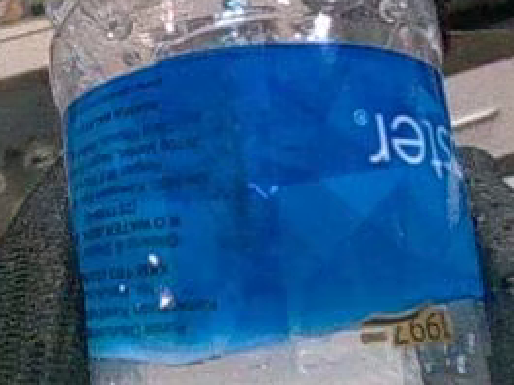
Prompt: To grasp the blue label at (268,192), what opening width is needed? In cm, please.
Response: 2.5

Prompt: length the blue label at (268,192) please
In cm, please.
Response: 3.7

